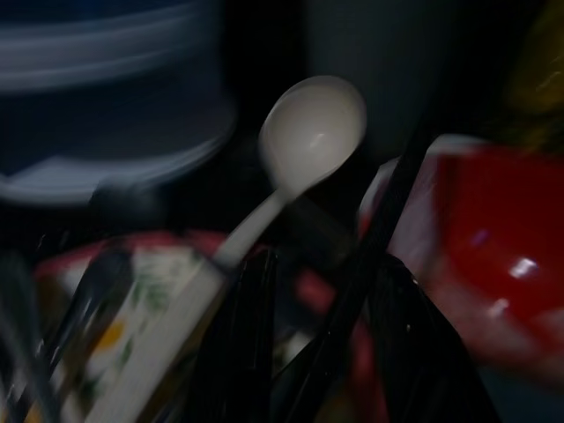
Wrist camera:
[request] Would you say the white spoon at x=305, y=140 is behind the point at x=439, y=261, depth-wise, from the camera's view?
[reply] yes
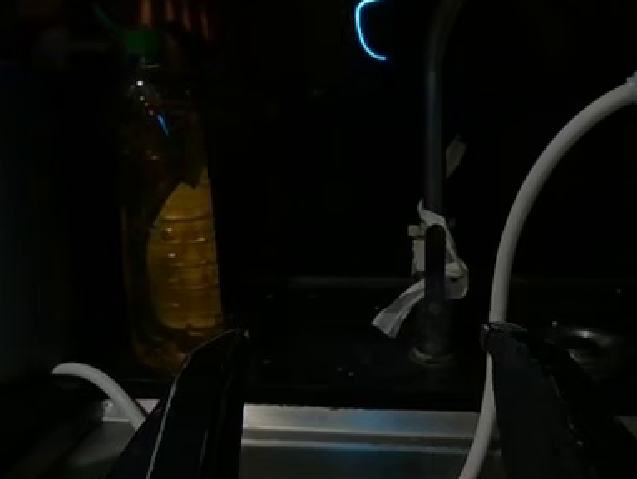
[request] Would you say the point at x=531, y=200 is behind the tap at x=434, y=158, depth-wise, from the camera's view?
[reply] no
